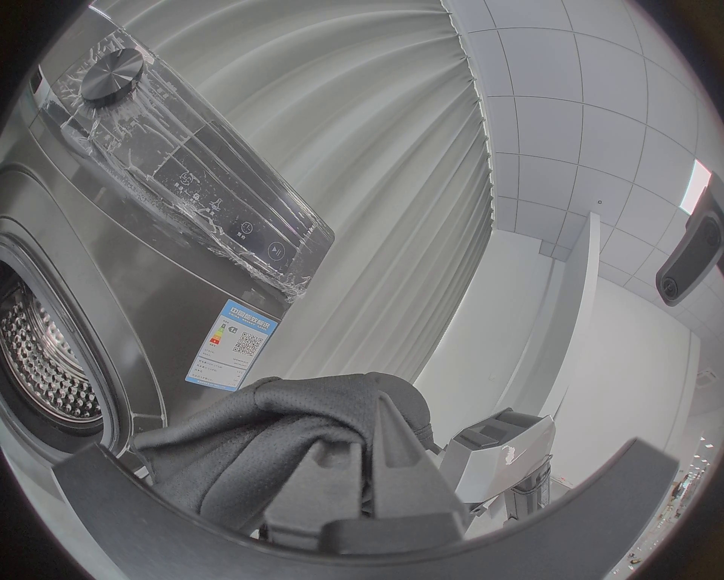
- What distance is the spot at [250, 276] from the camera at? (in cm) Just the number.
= 18
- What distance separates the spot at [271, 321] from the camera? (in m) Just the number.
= 0.21
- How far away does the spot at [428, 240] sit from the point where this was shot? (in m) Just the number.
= 1.20
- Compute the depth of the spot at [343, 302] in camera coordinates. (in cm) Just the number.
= 93
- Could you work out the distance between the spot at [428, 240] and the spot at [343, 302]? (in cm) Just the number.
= 69
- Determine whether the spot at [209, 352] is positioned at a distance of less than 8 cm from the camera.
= no
